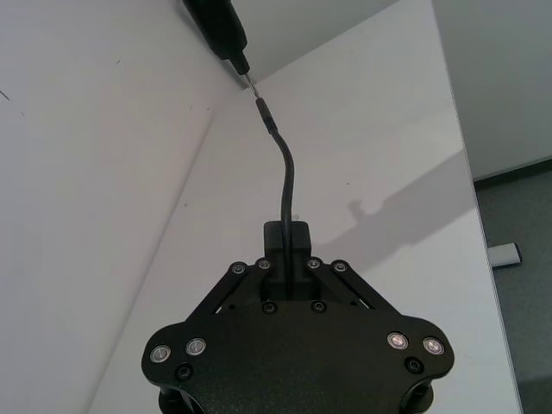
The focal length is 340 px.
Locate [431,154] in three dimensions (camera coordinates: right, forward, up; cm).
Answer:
(19.0, 41.0, 6.5)

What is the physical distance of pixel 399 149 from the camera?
0.45 meters

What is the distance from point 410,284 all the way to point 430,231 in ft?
0.20

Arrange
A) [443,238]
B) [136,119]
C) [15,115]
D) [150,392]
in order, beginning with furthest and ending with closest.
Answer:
1. [136,119]
2. [15,115]
3. [150,392]
4. [443,238]

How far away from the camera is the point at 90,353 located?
49.2 cm

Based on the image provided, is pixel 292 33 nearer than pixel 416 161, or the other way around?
pixel 416 161

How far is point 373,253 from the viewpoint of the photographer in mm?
365

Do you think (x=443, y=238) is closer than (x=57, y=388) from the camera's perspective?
Yes

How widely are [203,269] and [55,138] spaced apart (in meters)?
0.33

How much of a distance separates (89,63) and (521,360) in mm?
1223

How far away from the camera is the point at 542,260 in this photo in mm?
1011

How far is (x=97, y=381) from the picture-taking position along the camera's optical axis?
486 mm

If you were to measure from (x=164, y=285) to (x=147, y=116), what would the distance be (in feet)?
1.31

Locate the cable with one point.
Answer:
(287, 185)

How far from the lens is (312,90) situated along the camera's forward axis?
701mm

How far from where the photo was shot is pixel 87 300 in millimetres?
518

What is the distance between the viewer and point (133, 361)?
0.46 metres

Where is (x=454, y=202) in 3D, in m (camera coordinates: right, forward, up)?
(0.187, 0.351, 0.006)
